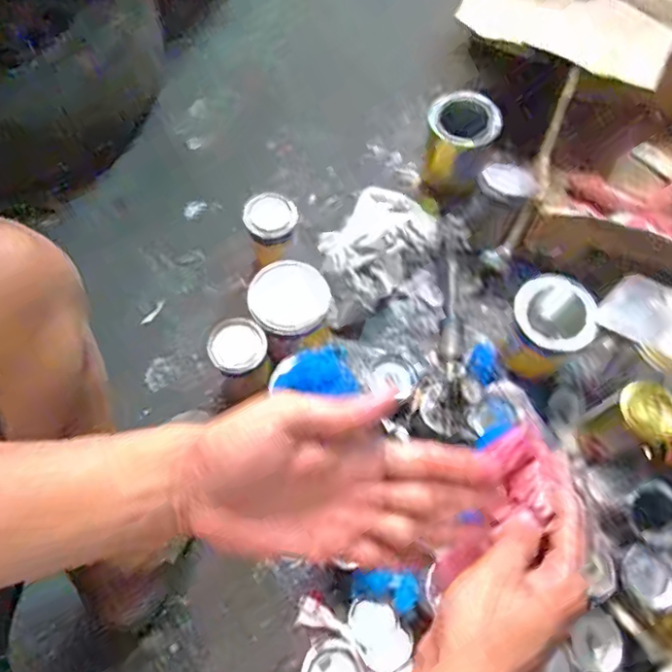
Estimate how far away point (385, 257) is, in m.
0.912
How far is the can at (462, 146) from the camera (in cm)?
98.3
